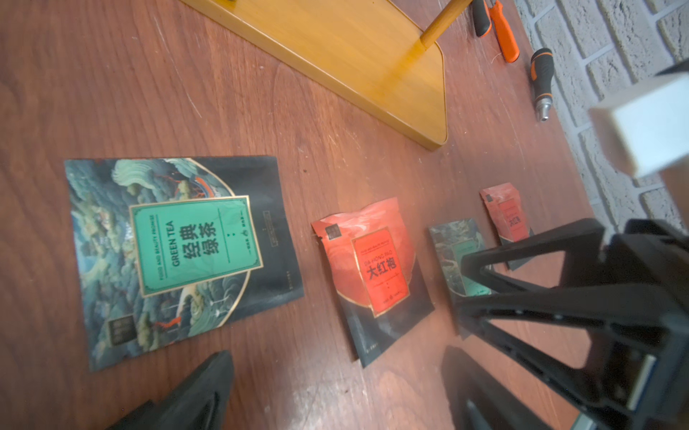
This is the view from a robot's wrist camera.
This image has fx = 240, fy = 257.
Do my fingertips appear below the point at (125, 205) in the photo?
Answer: Yes.
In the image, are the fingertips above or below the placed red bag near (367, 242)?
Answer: The fingertips appear below the placed red bag near (367, 242) in the image.
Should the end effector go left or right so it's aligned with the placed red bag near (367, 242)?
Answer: Going by the photo, right.
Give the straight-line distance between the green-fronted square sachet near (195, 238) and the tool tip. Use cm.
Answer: 8.4 cm from the fingertips.
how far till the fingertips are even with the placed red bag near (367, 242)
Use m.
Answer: About 0.084 m, forward only.
